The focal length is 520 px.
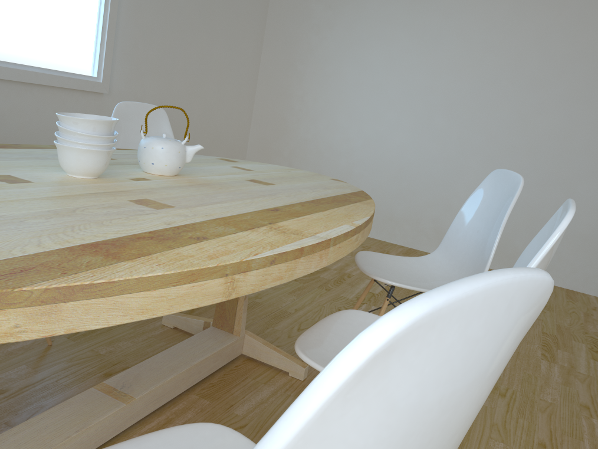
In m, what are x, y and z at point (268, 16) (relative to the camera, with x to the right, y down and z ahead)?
(-0.29, -1.97, 4.83)

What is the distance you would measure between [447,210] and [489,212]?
8.06 ft

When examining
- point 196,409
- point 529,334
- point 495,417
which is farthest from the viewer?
point 529,334

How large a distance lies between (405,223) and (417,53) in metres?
1.43

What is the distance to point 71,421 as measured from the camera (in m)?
1.40

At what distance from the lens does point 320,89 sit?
4696mm

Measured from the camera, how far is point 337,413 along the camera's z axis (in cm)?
27

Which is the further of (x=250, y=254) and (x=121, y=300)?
(x=250, y=254)

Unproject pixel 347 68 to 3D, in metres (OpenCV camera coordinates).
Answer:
(0.43, -1.38, 4.56)

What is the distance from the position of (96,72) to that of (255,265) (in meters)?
2.79

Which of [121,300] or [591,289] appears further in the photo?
[591,289]

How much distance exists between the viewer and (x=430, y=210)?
440 cm

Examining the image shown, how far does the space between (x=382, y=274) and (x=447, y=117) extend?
274cm

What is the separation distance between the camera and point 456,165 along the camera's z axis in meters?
4.27

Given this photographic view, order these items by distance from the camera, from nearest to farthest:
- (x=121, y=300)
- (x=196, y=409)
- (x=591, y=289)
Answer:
(x=121, y=300)
(x=196, y=409)
(x=591, y=289)

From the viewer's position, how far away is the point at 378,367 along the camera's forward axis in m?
0.27

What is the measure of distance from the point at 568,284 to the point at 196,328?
3088 mm

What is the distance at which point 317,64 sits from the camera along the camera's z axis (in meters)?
4.68

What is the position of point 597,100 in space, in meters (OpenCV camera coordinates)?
(2.19, -0.91, 3.78)

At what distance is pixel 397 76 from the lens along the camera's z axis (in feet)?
14.4

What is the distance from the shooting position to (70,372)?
5.89 feet

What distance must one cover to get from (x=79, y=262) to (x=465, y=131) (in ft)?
12.9

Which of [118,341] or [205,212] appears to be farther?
[118,341]
